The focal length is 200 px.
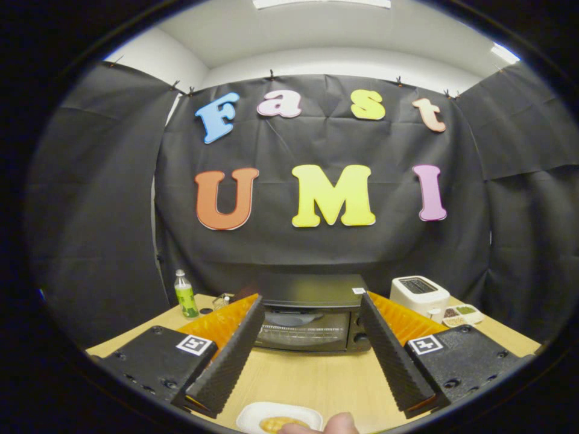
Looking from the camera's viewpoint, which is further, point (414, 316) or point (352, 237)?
point (352, 237)

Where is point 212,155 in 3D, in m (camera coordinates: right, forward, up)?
(-0.393, 0.899, 0.352)

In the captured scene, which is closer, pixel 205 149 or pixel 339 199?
pixel 339 199

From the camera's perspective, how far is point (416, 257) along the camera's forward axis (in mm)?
730

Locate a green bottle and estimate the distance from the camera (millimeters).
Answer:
(186, 295), 528 millimeters

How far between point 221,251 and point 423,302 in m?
0.768

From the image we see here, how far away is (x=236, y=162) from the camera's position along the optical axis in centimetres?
88.3

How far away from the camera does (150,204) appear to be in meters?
0.810

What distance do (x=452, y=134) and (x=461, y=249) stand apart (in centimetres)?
72.3

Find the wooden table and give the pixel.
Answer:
(314, 377)

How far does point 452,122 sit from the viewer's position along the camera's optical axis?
71.2cm

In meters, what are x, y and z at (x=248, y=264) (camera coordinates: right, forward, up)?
(-0.176, 0.789, -0.225)

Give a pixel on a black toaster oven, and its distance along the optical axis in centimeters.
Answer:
[309,314], 35.6 centimeters

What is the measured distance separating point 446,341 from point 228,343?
0.105 m

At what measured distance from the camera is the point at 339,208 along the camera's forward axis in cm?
79.8

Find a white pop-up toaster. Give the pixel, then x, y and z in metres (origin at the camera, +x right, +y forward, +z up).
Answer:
(420, 295), at (0.326, 0.382, -0.230)

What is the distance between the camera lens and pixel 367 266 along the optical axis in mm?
736

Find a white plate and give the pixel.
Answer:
(249, 415)

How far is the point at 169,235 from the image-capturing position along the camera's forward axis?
2.808ft

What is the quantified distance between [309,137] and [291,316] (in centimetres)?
83.6

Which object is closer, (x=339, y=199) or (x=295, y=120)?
(x=339, y=199)

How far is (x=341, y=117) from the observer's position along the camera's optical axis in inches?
33.46
